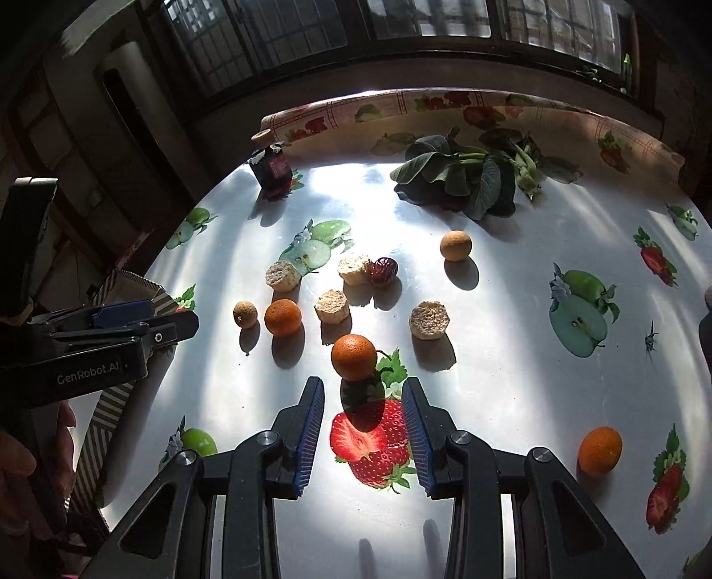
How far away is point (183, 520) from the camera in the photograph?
4.1cm

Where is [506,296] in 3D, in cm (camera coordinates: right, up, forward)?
(12.0, 1.6, 20.0)

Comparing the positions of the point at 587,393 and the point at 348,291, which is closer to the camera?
the point at 587,393

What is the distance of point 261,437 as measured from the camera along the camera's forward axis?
77 mm

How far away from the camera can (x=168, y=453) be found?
7.46 inches

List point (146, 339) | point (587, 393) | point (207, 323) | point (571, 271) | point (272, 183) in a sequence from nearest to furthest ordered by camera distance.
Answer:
point (146, 339)
point (587, 393)
point (571, 271)
point (207, 323)
point (272, 183)

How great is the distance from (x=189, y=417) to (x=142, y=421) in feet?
0.268

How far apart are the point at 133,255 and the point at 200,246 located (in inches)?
47.76

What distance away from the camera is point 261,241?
1.029 ft

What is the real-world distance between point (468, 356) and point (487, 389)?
2.8cm

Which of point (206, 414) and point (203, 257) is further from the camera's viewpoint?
point (203, 257)

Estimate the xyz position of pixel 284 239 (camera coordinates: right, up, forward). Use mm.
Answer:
(-86, 90, 304)

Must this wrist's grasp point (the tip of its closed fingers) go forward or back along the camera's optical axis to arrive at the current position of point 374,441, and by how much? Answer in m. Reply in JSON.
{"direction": "forward", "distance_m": 0.040}

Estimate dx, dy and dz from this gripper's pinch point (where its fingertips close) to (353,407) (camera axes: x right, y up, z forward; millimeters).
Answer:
(-4, -26, 55)

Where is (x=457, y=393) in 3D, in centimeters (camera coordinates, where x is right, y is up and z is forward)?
(6.7, -5.2, 17.2)

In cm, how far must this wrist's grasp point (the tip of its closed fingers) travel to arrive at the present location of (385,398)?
6.0

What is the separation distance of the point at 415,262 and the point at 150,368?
0.314 meters

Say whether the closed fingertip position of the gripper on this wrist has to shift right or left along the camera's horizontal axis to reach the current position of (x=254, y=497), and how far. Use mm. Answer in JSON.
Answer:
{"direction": "left", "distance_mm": 27}

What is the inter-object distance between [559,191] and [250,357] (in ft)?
1.319

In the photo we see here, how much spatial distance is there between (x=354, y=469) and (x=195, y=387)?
0.169 m

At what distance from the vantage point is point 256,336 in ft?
0.778

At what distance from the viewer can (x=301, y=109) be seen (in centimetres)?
38.9

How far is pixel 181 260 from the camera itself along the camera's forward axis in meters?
0.344

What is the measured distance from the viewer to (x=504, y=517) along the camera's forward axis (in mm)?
120

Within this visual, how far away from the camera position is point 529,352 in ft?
0.566

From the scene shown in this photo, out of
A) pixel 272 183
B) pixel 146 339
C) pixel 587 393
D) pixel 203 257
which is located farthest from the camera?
pixel 272 183
